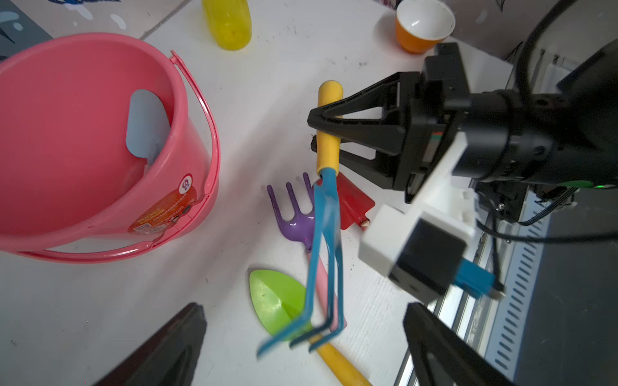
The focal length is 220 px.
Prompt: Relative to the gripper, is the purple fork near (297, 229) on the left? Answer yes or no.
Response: yes

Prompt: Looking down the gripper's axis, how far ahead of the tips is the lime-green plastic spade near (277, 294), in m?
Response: 0.151 metres from the fingertips.

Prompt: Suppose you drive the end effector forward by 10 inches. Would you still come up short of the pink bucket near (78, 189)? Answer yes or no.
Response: no

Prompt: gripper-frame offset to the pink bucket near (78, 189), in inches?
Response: Move 11.6 inches left, 1.6 inches down and 7.5 inches forward.

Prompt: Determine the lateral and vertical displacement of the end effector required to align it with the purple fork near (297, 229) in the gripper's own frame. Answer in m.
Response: The sideways and vertical offset from the gripper's axis to the purple fork near (297, 229) is 0.012 metres left and 0.120 metres down.

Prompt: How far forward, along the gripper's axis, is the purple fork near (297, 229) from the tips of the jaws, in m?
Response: 0.215 metres.

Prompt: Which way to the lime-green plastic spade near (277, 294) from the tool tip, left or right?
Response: Left.

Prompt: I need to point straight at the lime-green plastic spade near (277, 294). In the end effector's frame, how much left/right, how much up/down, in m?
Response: It's 0.039 metres left and 0.178 metres down.

